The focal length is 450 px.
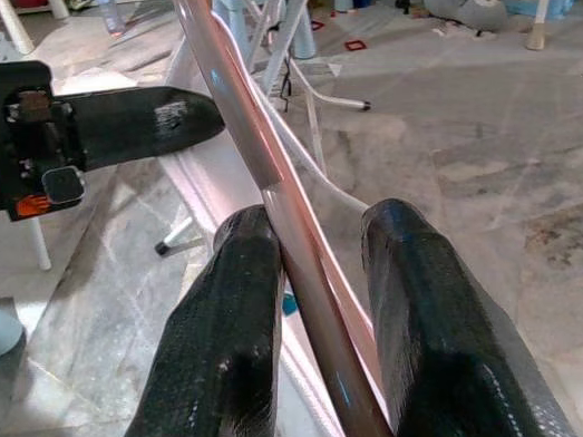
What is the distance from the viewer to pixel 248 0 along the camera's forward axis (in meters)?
1.178

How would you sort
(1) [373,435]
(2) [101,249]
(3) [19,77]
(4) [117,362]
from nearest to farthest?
(1) [373,435], (3) [19,77], (4) [117,362], (2) [101,249]

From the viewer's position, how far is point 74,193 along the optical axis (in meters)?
0.170

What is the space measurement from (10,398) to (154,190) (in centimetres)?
60.9

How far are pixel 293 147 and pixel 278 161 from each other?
872 millimetres

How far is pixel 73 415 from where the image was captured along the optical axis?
0.877 m

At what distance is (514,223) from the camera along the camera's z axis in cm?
110.0

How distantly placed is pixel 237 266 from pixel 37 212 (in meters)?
0.137

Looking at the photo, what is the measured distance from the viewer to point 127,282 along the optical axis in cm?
107.6

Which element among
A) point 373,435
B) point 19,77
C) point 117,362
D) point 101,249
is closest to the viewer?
point 373,435

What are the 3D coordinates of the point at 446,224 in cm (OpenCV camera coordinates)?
(37.8, 1.4, 111.4)

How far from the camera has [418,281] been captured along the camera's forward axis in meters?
0.067

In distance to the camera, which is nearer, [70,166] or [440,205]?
[70,166]

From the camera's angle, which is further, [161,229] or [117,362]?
[161,229]

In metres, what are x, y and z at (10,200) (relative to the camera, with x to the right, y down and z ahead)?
(-0.104, -0.007, 0.166)

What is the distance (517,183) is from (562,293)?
1.116ft

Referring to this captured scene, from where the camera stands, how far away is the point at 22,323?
102.5 cm

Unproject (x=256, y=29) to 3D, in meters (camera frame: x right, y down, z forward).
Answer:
(-0.085, -0.461, 1.091)

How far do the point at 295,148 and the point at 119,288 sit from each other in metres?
0.530

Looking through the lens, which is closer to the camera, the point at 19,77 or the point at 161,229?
the point at 19,77

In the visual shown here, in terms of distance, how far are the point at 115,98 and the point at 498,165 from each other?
124.5 centimetres

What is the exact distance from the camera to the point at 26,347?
0.983 m

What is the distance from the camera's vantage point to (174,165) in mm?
199
